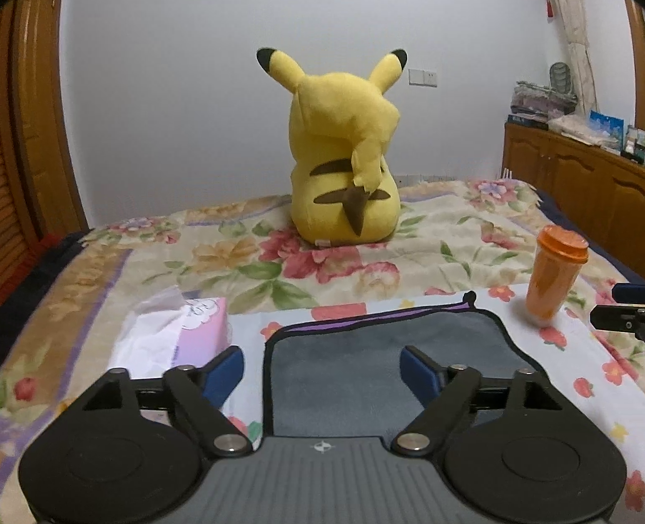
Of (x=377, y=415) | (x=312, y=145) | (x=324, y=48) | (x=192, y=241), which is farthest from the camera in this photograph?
(x=324, y=48)

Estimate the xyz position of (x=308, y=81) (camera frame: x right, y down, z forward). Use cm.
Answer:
(-2.7, -33.5, 50.5)

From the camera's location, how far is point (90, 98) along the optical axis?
3.738ft

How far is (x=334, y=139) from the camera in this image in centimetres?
55.5

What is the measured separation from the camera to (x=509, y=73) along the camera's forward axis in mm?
1386

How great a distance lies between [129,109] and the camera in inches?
48.79

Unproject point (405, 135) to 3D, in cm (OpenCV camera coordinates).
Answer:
(45.3, -69.9, 157.0)

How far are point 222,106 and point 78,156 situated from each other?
89.8cm

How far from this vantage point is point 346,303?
474 millimetres

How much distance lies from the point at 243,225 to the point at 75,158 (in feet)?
4.613

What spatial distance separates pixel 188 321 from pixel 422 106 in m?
1.651

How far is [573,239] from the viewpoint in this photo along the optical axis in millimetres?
316

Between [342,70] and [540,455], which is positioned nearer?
[540,455]

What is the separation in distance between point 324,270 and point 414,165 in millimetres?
1346

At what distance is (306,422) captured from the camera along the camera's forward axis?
250 mm

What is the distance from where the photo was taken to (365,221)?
59.7cm

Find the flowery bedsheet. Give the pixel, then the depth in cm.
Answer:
(466, 236), 66.5 cm

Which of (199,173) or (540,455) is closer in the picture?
(540,455)
